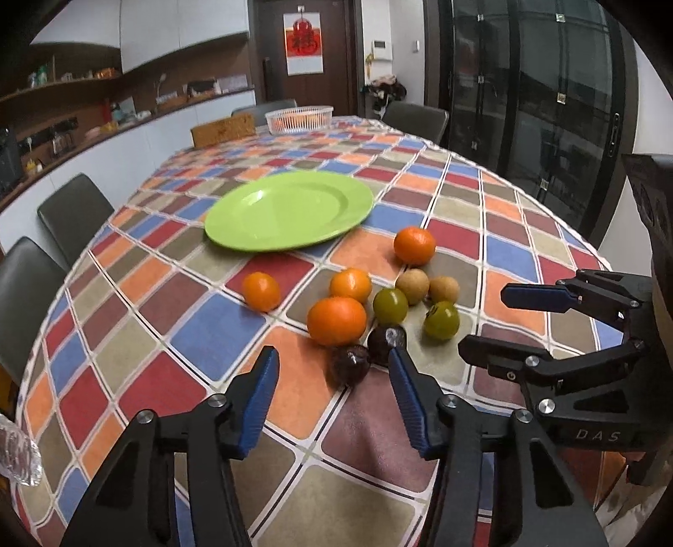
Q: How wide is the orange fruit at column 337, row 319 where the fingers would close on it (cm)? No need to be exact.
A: About 4 cm.
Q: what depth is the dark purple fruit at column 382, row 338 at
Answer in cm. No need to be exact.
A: About 16 cm.
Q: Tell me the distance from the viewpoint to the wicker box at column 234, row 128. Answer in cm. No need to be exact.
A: About 80 cm.
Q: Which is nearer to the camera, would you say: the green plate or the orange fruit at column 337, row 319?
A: The orange fruit.
